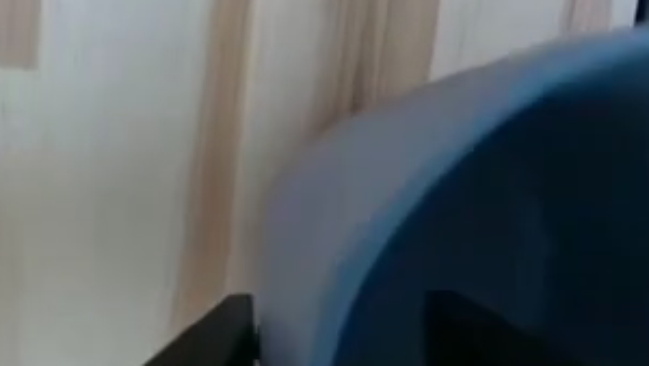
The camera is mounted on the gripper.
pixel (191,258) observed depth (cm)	15.5
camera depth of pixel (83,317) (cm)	14.9
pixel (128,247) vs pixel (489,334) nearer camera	pixel (489,334)
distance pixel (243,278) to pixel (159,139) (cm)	3.7
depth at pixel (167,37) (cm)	14.7
